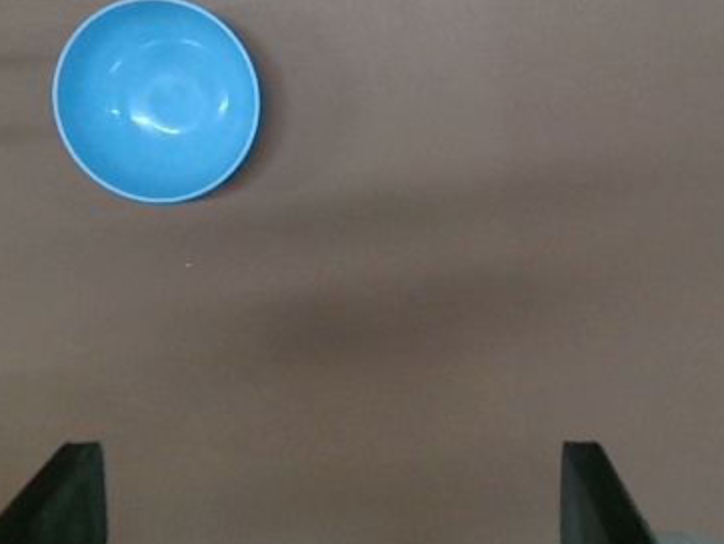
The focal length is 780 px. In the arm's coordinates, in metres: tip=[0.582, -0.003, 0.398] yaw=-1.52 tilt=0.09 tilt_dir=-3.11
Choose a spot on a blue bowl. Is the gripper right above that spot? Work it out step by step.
Blue bowl: at (153, 79)
Spot straight below the gripper: (371, 155)
Offset right in the image ≈ -0.150 m
Offset up in the image ≈ 0.059 m
Image right, in the arm's axes = (cos(yaw), sin(yaw)) = (cos(-1.52), sin(-1.52)) = (0.051, -0.999)
Image up, in the arm's axes = (-sin(yaw), cos(yaw)) = (0.999, 0.051)
Move = offset right × image right + offset up × image up = -0.150 × (0.051, -0.999) + 0.059 × (0.999, 0.051) = (0.051, 0.153) m
New position = tip + move = (0.582, -0.003) + (0.051, 0.153) = (0.633, 0.150) m
Length of the move = √(0.051² + 0.153²) = 0.161 m
Lined up (within 0.02 m)? 0.161 ≥ 0.02, so no
